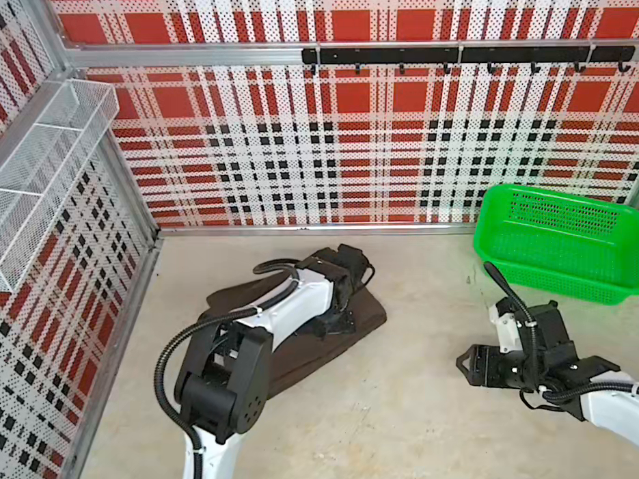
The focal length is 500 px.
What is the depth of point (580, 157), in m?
1.142
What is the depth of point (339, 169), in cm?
117.4
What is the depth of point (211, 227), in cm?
133.3
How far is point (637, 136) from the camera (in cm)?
108.6
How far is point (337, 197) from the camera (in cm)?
124.7
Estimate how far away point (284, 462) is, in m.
0.877
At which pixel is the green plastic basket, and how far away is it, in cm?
(588, 247), 119.5 cm
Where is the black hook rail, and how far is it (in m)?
(400, 56), 0.908 m
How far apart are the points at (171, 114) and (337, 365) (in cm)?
62.4
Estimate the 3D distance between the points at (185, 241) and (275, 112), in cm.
41.8
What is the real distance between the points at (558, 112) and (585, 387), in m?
0.660
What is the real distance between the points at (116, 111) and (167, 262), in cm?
37.6
